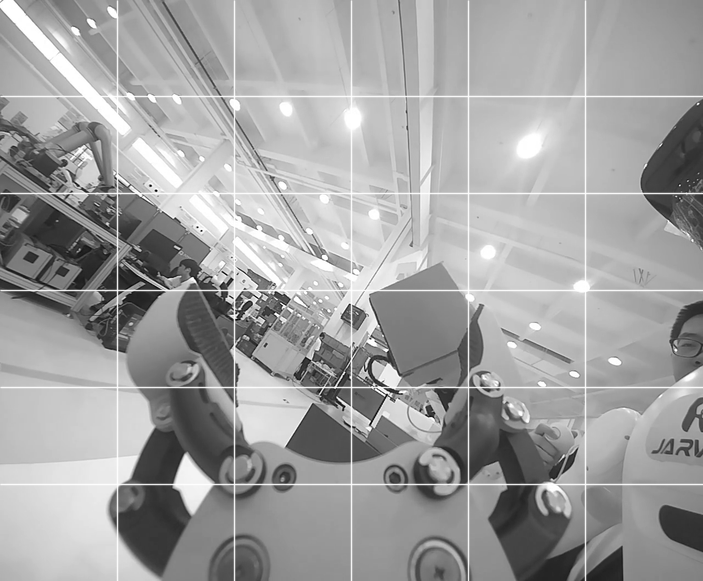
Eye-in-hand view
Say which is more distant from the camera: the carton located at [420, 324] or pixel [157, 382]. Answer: The carton located at [420, 324].
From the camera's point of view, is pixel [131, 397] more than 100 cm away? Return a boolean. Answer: True
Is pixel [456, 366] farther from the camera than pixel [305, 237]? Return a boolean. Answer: False
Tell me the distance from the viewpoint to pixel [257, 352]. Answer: Around 642 cm.
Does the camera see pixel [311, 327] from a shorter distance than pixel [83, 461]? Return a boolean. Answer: False
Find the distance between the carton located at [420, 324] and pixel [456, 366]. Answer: Around 5 cm.
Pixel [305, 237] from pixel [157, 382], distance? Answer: Around 770 cm.
